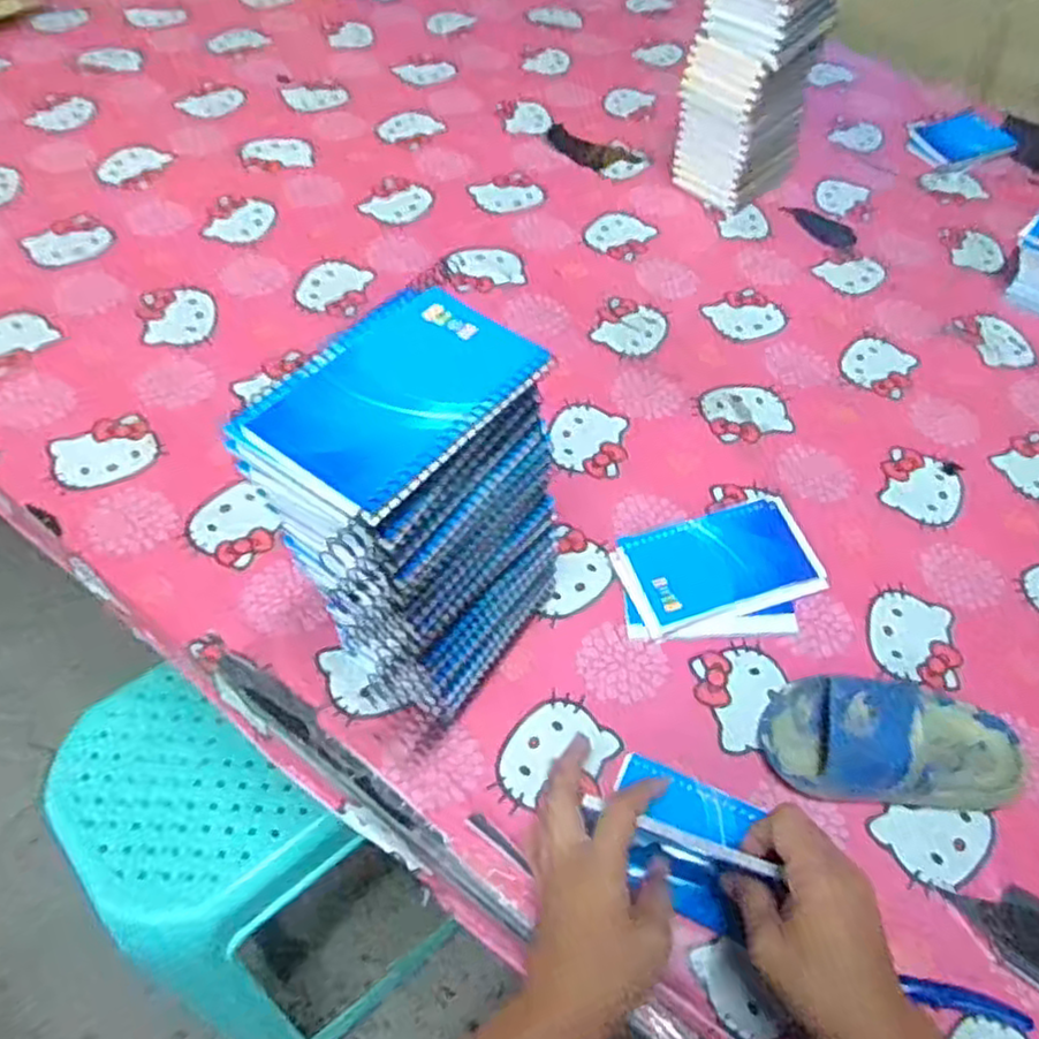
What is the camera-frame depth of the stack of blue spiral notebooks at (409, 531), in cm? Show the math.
Opposite edges: (277, 381), (485, 680)
Actual size across the view ≈ 22.5 cm
Size in pixels = √((485 - 277)² + (680 - 381)²) = 364 px
Focal length ≈ 820 px
Depth = focal length · actual size / size in pixels = 820 · 22.5 / 364 = 50.7 cm
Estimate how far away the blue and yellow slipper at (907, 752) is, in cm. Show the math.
Opposite edges: (757, 733), (1023, 755)
Actual size across the view ≈ 18.0 cm
Size in pixels = √((1023 - 757)² + (755 - 733)²) = 267 px
Depth = focal length · actual size / size in pixels = 820 · 18.0 / 267 = 55.3 cm
